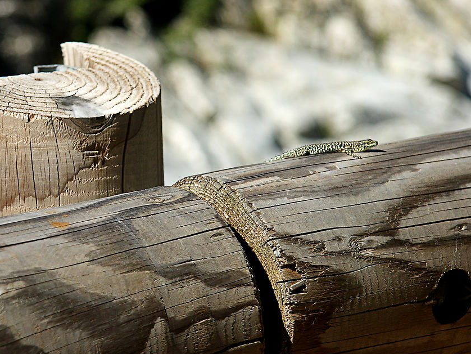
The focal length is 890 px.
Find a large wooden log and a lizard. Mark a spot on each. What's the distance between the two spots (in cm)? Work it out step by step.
Large wooden log: pixel (39, 135), depth ≈ 48.5 cm
Lizard: pixel (329, 148), depth ≈ 58.4 cm
Offset across the image ≈ 17.5 cm
Depth offset = 58.4 - 48.5 = 9.9 cm
Distance = √(offset across the image² + depth offset²) = √(17.5² + 9.9²) = 20.1 cm
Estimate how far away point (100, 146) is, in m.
0.50
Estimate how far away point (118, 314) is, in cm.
40.6
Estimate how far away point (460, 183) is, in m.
0.49
